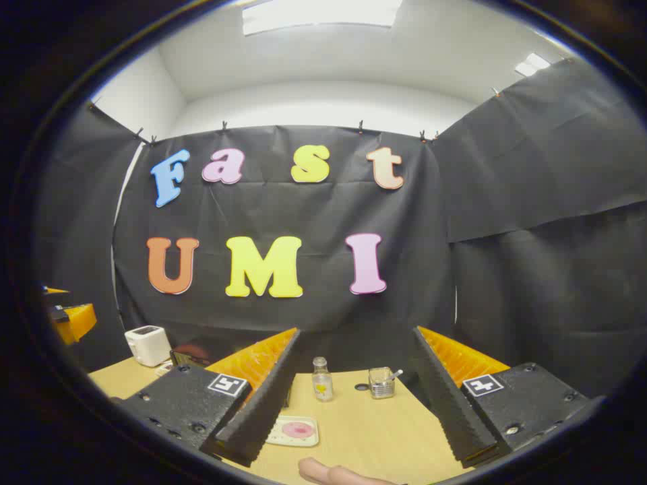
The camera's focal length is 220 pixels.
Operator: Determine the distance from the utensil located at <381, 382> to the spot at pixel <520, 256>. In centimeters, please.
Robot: 76.6 cm
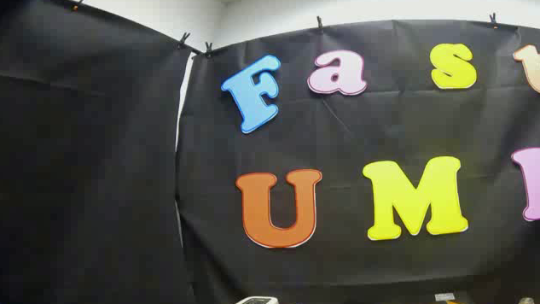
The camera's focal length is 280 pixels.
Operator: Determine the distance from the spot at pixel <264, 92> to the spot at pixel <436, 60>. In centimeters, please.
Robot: 68.5 cm
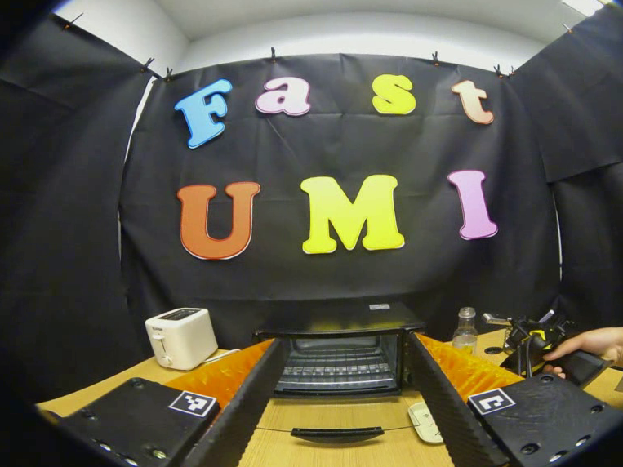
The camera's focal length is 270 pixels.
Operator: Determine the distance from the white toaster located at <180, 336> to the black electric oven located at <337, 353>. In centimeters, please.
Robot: 39.5 cm
